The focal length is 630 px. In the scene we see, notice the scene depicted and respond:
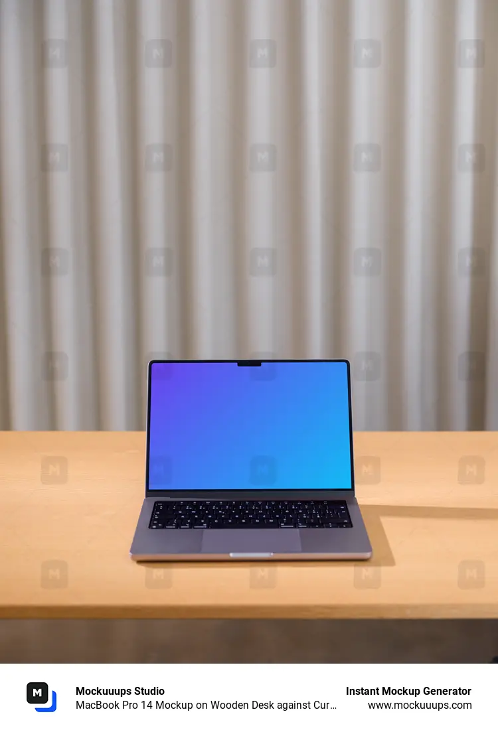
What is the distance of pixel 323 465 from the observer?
101cm

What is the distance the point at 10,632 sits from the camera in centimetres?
166

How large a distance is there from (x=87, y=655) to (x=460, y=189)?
1.95m

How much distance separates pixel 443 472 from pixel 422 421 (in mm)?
1332

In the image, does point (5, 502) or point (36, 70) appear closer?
point (5, 502)

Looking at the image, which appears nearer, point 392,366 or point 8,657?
point 8,657

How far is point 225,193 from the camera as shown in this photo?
2.36 meters

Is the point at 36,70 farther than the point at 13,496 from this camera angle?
Yes

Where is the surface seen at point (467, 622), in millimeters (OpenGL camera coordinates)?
(601, -710, -1739)

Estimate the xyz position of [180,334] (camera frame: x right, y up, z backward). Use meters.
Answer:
(-0.27, 0.12, -2.47)

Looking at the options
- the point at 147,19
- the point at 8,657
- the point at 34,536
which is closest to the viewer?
the point at 34,536

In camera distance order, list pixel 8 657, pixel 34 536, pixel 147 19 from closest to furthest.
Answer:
pixel 34 536 < pixel 8 657 < pixel 147 19

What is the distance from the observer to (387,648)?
162 cm

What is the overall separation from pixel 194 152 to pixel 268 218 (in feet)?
1.18

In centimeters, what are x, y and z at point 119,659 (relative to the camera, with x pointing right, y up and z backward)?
(-32, -74, -158)

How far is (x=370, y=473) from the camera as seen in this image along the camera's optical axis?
45.7 inches

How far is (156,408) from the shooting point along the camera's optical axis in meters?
1.03

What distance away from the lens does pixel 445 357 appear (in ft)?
7.95

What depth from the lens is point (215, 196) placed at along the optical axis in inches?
93.0

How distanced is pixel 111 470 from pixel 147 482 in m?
0.20

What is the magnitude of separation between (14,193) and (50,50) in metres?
0.54

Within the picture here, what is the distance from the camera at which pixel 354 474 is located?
43.1 inches

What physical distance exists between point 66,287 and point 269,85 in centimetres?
107
